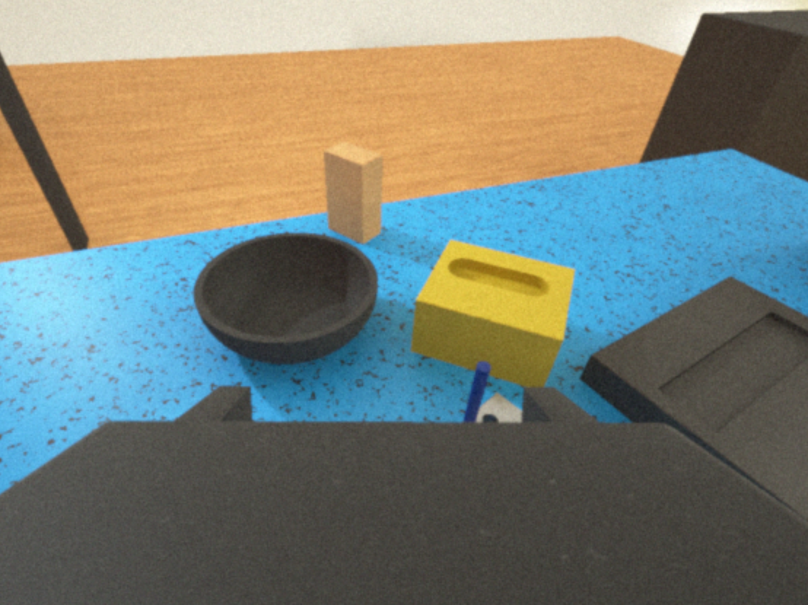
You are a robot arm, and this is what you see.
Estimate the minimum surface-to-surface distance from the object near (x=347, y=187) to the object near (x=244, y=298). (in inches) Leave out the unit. 2
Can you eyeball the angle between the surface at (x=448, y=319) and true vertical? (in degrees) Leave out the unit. 0
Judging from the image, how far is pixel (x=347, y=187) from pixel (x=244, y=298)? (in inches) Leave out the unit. 5
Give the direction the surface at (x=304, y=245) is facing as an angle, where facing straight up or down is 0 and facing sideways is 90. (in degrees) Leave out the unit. 83
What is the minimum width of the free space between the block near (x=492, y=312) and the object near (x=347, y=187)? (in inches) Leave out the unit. 3
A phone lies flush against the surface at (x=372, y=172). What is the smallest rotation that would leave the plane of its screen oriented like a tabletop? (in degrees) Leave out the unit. 90
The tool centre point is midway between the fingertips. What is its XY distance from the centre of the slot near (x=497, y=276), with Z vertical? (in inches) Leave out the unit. 7
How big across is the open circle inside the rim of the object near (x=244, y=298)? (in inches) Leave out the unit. 4
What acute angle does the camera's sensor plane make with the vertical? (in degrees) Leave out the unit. 39
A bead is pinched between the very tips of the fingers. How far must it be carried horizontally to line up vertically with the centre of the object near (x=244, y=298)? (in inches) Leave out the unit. 7
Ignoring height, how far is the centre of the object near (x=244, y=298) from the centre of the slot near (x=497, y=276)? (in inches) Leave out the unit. 5
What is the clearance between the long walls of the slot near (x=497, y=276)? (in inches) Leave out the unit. 1
